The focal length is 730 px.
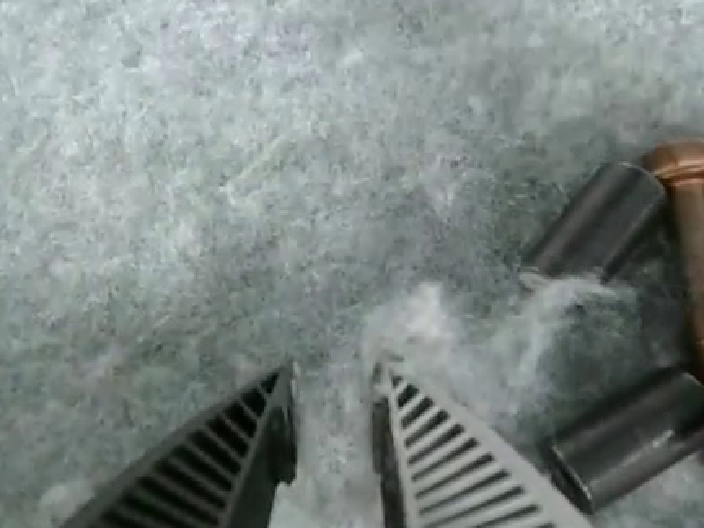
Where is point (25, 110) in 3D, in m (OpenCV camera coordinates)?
(-0.086, -0.040, 0.191)

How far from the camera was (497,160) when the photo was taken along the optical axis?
185 millimetres

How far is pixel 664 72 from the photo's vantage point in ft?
0.63

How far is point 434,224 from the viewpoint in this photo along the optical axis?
0.590 feet

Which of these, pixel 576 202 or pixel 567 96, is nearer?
pixel 576 202

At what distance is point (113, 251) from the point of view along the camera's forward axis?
0.586 feet

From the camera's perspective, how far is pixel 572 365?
169 mm

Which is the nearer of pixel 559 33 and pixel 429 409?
pixel 429 409

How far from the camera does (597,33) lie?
0.20 meters

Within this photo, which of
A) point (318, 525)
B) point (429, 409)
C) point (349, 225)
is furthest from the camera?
point (349, 225)

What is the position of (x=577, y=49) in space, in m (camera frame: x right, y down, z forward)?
(0.058, -0.055, 0.194)

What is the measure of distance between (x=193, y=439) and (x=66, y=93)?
0.12 meters

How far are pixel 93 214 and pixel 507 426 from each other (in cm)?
11.2

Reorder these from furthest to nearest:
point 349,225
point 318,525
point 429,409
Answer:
point 349,225, point 318,525, point 429,409

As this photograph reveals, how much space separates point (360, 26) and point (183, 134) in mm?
55

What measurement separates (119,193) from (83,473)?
0.225 ft

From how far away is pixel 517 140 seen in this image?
0.19 m

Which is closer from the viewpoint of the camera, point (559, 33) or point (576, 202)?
point (576, 202)

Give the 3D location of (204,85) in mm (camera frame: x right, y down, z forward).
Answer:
(-39, -47, 192)

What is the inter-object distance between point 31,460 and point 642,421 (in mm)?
134

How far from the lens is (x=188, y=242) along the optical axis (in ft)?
0.59

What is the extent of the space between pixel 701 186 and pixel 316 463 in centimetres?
10.6

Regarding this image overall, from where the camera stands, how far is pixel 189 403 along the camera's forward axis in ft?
0.55
